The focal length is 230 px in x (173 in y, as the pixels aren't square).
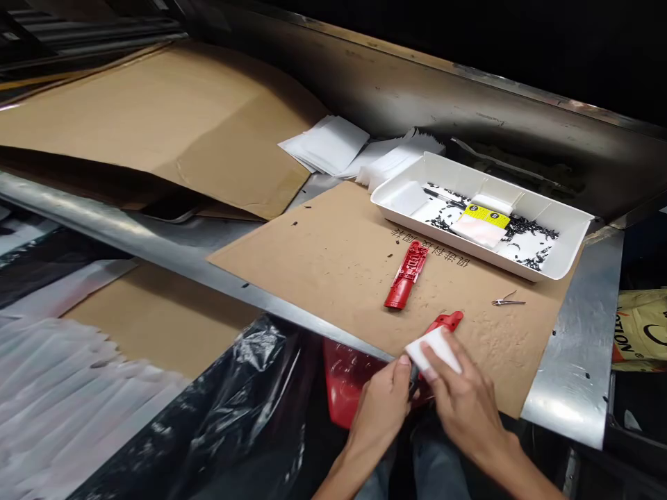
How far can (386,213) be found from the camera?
0.467 m

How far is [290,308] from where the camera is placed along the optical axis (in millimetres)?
423

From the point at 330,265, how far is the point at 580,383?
18.49 inches

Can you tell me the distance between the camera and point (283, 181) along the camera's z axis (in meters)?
0.558

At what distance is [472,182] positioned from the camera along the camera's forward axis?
15.63 inches

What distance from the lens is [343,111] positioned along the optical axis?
62.9 centimetres

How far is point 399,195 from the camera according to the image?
0.426 meters

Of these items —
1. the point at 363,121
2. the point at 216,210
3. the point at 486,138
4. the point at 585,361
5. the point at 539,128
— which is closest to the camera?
the point at 585,361

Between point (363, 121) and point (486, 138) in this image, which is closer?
point (486, 138)

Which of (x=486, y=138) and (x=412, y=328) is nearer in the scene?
(x=412, y=328)

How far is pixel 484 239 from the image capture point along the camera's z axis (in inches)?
13.82

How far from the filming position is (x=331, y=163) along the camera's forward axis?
568 mm

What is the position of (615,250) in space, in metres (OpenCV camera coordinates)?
(0.574, 0.002, 0.283)

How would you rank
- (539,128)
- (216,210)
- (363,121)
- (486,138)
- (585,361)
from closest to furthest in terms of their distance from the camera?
(585,361) < (539,128) < (486,138) < (216,210) < (363,121)

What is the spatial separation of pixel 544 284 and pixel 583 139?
0.365 metres

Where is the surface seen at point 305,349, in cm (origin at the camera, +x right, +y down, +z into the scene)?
(-4.9, 26.9, 55.3)

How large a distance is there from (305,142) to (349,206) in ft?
0.682

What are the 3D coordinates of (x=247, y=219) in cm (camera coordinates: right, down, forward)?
(-13.9, -7.6, 55.1)

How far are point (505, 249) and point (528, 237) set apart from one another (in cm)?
6.8

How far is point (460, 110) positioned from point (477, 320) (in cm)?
53.4

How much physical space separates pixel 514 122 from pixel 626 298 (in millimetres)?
806

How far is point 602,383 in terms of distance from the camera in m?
0.203

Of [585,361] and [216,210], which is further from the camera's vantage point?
[216,210]
